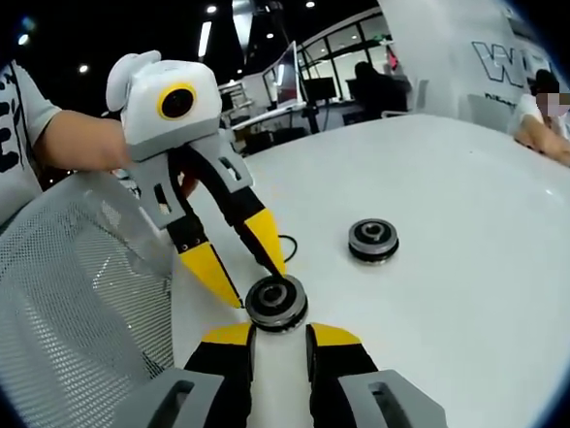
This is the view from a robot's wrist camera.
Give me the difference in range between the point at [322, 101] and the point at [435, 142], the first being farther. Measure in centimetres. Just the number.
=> 200.8
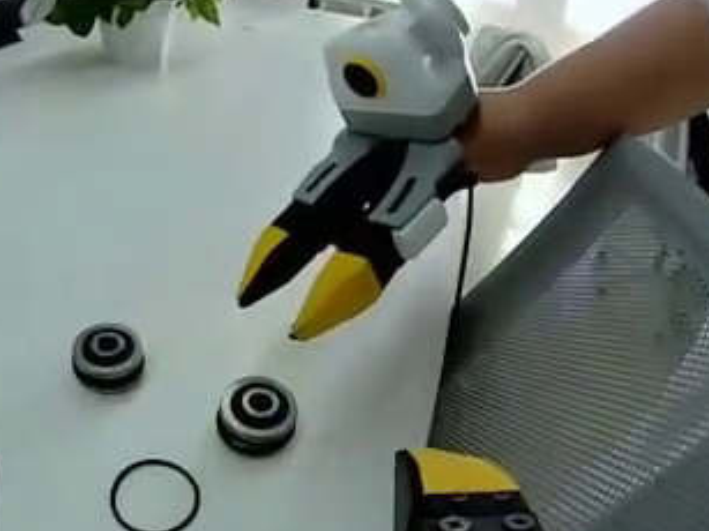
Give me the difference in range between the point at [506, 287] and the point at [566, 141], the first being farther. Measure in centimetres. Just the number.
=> 4.8
